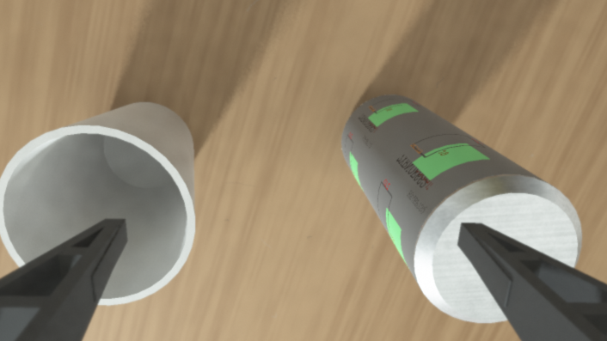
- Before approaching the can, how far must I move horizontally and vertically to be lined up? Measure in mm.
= right by 50 and up by 2
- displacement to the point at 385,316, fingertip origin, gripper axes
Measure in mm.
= right by 75, down by 145 and forward by 146
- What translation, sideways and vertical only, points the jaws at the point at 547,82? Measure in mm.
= right by 154 and up by 10
